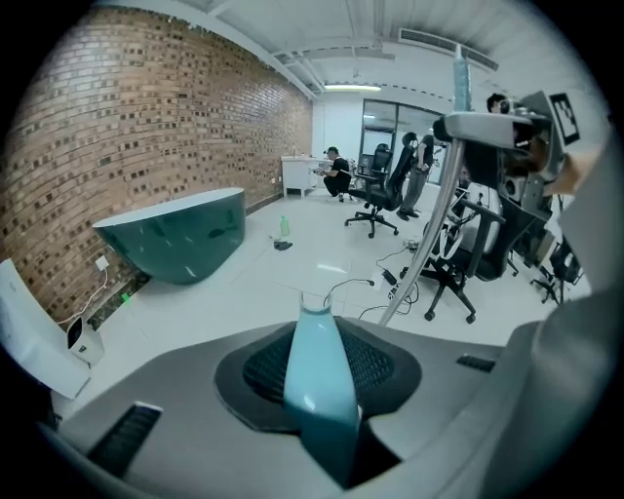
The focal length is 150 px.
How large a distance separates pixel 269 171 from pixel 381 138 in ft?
10.716

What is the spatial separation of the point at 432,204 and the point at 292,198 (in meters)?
2.975

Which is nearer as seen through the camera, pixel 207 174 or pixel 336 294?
pixel 336 294

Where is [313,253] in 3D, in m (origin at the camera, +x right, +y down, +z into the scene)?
(-0.007, 0.058, 1.303)

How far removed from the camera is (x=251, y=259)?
3.945 feet

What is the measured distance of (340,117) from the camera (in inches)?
123.25

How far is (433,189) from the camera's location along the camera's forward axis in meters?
2.463

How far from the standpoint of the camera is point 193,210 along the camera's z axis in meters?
0.712

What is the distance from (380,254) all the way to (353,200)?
1.881 metres

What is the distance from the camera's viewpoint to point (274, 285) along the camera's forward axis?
0.983 meters

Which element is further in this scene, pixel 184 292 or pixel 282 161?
pixel 282 161

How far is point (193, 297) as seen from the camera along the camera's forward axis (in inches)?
32.07

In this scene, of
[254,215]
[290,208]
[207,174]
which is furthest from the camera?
[290,208]

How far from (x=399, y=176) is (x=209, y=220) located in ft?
5.450

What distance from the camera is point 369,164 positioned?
3.655 meters

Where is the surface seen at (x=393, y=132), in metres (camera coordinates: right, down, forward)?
(2.136, -3.124, 3.071)

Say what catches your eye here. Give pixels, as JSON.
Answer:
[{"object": "pale teal dustpan handle", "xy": [315, 356]}]

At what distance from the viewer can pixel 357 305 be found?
860mm
